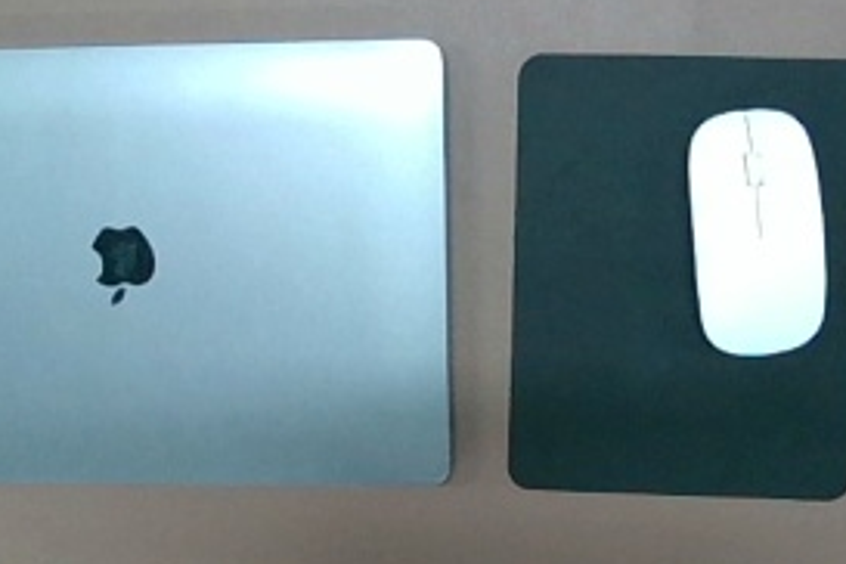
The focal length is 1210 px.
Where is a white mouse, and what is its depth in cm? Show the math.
Position in the image: (760, 230)
Edges: (748, 109), (767, 353)
Size in the image = sqrt((767 - 748)^2 + (353 - 109)^2) = 245 px
True size ≈ 11.1 cm
Distance from the camera = focal length * true size / size in the image = 1210 * 11.1 / 245 = 54.8 cm
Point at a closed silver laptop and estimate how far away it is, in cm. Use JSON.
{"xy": [134, 264], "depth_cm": 57.4}
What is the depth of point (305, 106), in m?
0.559
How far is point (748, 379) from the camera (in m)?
0.568
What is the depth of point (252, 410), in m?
0.580
